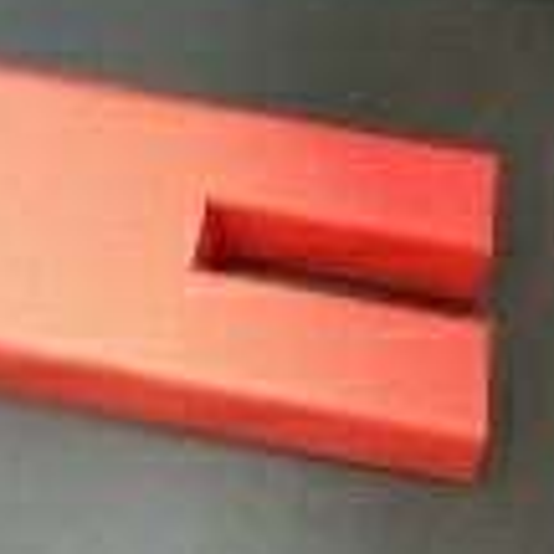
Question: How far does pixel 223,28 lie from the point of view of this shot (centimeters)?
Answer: 26.7 cm

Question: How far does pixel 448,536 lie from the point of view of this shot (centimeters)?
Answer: 20.0 cm

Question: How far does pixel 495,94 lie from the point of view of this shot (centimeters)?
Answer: 25.1 cm

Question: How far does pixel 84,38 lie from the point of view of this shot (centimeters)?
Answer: 26.8 cm

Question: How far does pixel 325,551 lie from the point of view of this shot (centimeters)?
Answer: 20.1 cm

